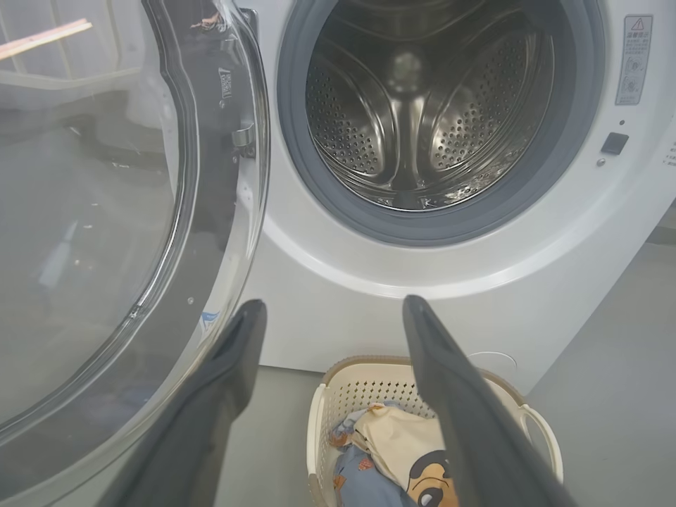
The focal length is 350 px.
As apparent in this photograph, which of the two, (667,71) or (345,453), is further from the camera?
(345,453)

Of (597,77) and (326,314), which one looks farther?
(326,314)

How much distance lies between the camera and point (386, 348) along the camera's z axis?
0.537 metres

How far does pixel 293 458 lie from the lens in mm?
492

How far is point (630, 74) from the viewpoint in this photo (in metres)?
0.308

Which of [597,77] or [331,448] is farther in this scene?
[331,448]

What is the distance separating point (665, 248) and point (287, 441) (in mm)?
1382

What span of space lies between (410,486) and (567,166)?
41.2 centimetres

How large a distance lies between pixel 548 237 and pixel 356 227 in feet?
0.770

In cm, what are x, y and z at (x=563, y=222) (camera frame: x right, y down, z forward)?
(26.8, -3.6, 40.4)

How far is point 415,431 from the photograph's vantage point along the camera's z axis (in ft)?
1.486

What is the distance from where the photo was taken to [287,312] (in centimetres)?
50.1

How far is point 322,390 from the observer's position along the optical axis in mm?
428

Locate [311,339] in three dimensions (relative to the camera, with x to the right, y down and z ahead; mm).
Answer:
(-40, 131, 534)

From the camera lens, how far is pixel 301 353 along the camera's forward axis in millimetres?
557

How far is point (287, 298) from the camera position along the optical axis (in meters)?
0.485

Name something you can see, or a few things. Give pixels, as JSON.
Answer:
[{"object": "door", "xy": [35, 247]}]

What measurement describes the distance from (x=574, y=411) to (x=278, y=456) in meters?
0.511
